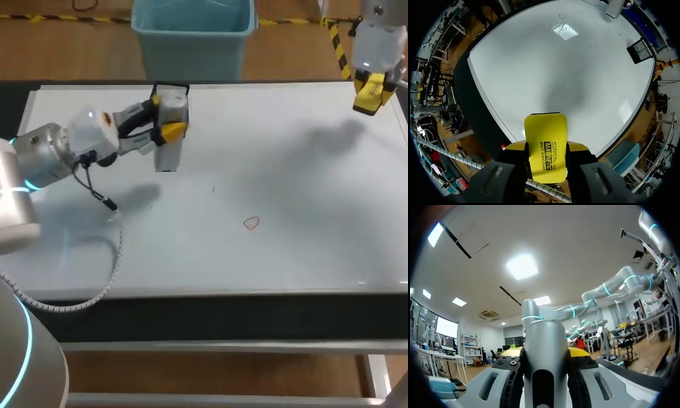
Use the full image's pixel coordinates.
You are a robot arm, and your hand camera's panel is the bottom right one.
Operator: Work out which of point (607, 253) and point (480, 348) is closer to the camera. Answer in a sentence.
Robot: Of point (607, 253) and point (480, 348), the camera is closer to point (607, 253).
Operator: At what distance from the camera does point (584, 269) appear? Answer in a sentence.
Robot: As far as I can tell, point (584, 269) is 2.19 m from the camera.
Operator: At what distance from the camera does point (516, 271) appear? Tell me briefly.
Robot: From the lens, point (516, 271) is about 1.88 m away.
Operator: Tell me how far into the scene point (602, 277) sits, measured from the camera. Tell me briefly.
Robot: Looking through the camera, point (602, 277) is about 2.48 m away.
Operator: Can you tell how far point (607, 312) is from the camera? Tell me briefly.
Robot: The image puts point (607, 312) at a depth of 4.91 m.
